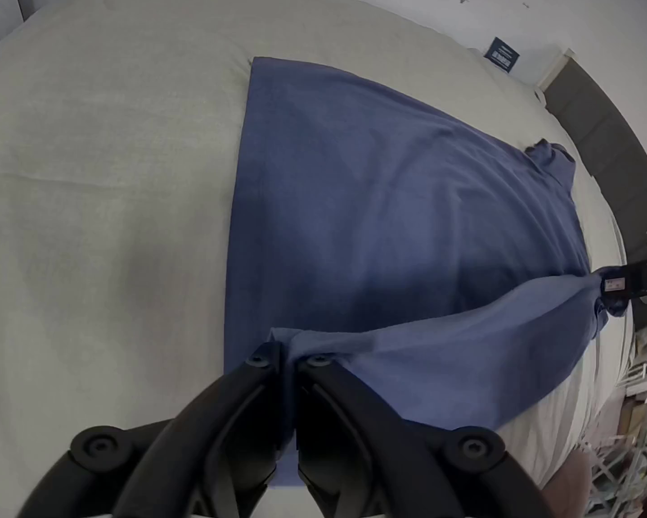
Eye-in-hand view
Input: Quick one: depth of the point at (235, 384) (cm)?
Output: 7.5 cm.
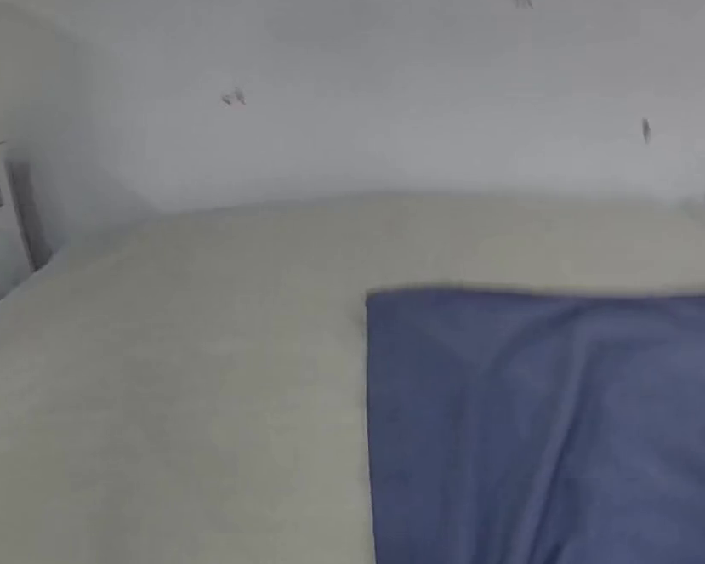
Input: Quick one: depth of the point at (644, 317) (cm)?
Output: 44.5 cm.
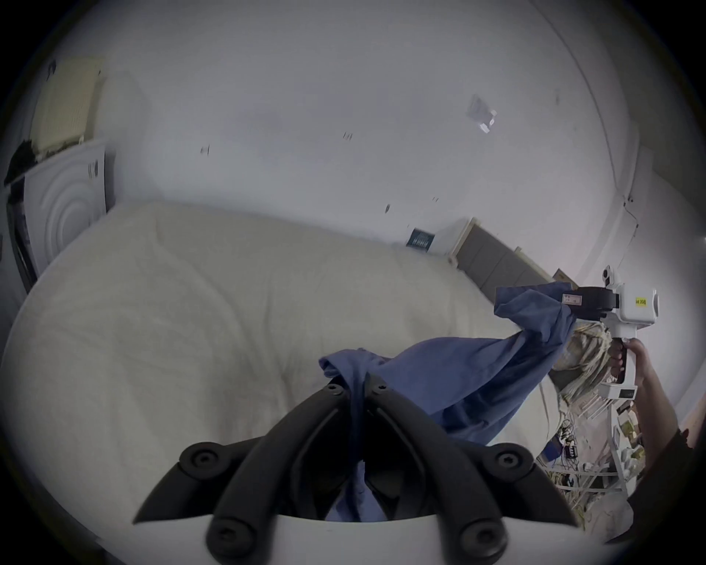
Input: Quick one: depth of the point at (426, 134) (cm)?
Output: 88.1 cm.
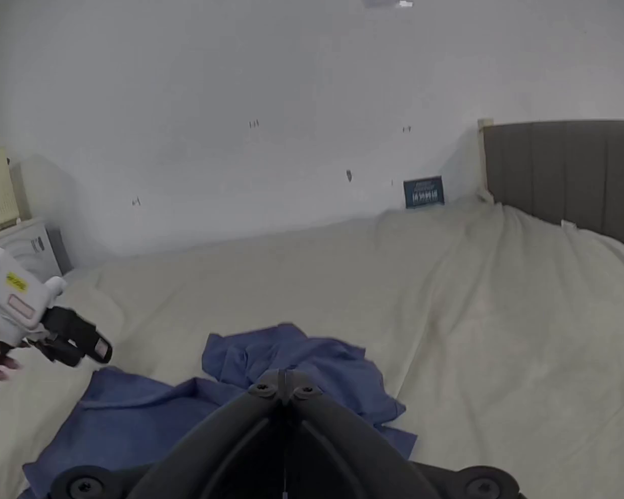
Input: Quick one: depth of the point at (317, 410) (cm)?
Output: 8.0 cm.
